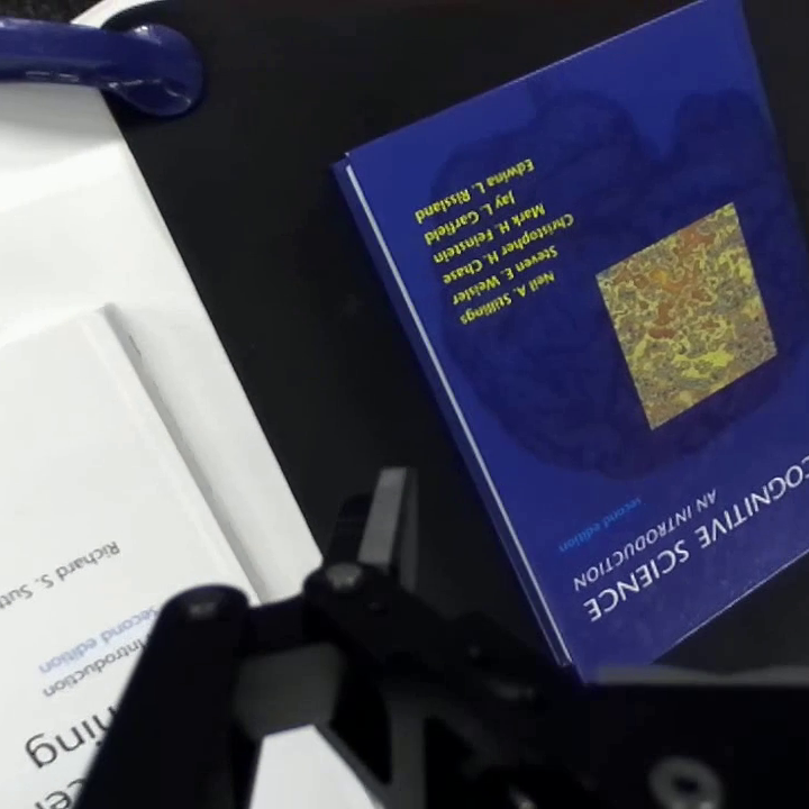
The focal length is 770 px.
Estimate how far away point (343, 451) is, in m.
0.330
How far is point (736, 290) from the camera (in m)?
0.341
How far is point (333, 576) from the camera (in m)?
0.113
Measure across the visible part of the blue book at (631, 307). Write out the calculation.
True size: about 25.6 cm
Edge pixels: (531, 74), (753, 589)
Size in pixels = sqrt((753 - 531)^2 + (589 - 74)^2) = 561 px
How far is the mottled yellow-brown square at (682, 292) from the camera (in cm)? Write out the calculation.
True size: about 7.4 cm
Edge pixels: (663, 238), (718, 390)
Size in pixels = sqrt((718 - 663)^2 + (390 - 238)^2) = 162 px
Depth = focal length * true size / size in pixels = 770 * 7.4 / 162 = 35.2 cm
